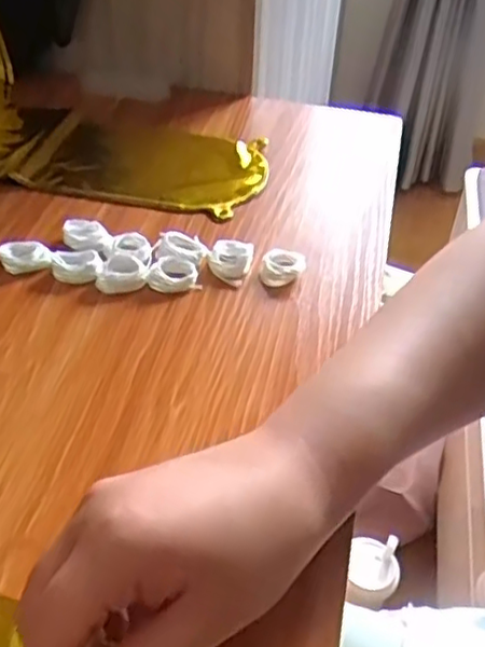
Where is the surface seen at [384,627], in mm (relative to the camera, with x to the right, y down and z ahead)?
(114, 244, 551)

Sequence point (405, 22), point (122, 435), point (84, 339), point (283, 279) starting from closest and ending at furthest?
point (122, 435)
point (84, 339)
point (283, 279)
point (405, 22)

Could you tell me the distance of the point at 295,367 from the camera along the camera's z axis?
397 mm

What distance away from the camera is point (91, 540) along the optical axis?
8.92 inches

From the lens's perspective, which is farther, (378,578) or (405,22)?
(405,22)

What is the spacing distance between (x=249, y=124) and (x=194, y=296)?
260 millimetres

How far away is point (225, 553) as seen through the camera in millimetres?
238

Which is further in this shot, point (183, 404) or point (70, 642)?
point (183, 404)

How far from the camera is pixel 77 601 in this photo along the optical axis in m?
0.22

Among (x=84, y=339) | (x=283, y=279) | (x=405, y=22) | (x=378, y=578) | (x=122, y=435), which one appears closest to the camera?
(x=122, y=435)

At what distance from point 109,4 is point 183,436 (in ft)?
1.50

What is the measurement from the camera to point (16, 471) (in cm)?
33.6

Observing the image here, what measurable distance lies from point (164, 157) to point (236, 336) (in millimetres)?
213

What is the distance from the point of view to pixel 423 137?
6.668 ft

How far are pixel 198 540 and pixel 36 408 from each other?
0.538 ft

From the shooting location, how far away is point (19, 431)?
1.155 ft

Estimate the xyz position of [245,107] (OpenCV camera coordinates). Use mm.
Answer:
(2, -198, 647)

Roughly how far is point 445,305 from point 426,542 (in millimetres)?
956

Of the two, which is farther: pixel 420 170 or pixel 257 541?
pixel 420 170

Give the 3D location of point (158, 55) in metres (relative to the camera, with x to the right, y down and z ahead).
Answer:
(-0.077, -0.247, 0.654)

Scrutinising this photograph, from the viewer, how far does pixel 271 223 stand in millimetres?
508

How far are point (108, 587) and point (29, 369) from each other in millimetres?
187

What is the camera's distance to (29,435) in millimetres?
351
